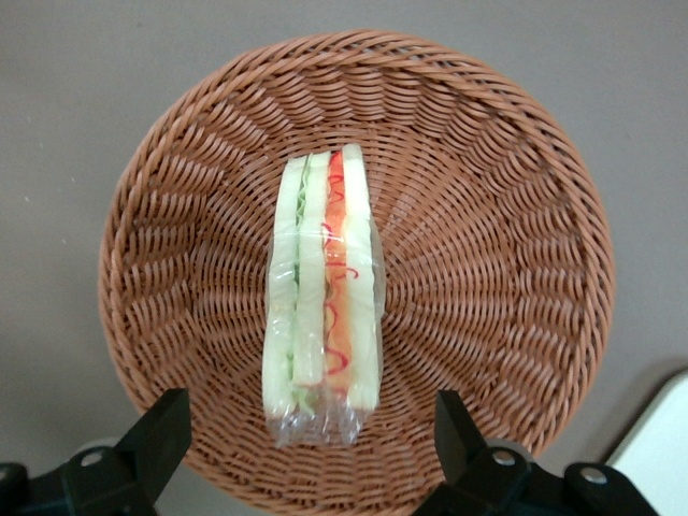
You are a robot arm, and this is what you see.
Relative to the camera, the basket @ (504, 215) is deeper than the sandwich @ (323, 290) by 8 centimeters.
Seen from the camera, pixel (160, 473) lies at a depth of 13 centimeters.
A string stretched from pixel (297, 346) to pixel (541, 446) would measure 17 centimeters.
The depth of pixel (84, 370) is 31 centimeters.
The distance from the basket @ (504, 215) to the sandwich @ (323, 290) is 15 centimeters.
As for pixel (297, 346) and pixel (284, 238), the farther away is pixel (284, 238).
